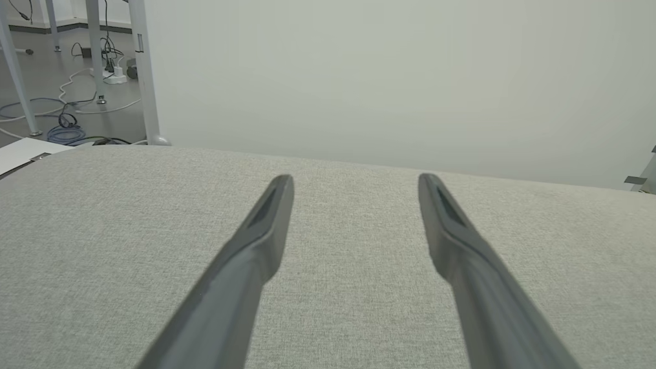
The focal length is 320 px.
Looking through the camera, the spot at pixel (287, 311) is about 24.1 cm away.
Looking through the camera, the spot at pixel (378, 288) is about 26.6 cm away.
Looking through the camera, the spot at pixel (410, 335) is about 23.4 cm away.
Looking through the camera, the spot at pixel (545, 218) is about 38.7 cm away.
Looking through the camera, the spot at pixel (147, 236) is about 28.8 cm away.
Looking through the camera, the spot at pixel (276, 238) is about 8.4 cm away.
